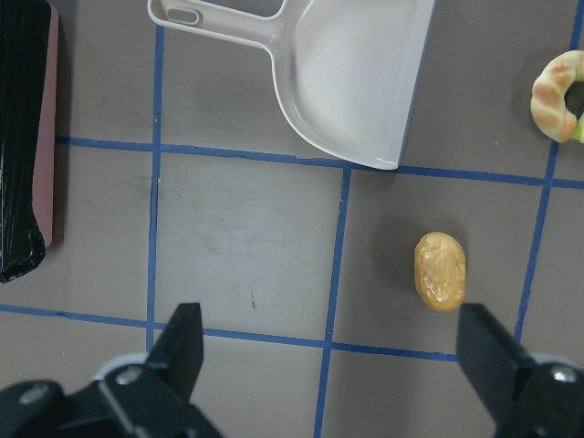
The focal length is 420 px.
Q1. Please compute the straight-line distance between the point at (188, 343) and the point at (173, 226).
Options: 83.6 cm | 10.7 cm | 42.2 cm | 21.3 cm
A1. 42.2 cm

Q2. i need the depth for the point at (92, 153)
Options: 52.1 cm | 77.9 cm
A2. 52.1 cm

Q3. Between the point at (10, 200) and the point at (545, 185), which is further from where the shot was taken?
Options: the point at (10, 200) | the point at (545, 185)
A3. the point at (545, 185)

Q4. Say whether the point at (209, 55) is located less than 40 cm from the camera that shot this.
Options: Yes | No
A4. No

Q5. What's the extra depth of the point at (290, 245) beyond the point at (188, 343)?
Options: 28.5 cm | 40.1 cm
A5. 40.1 cm

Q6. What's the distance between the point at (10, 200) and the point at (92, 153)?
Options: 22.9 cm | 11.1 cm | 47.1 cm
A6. 11.1 cm

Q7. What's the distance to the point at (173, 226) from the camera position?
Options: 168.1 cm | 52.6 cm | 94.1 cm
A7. 52.6 cm

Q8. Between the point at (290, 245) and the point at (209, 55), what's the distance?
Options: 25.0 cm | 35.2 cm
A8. 25.0 cm

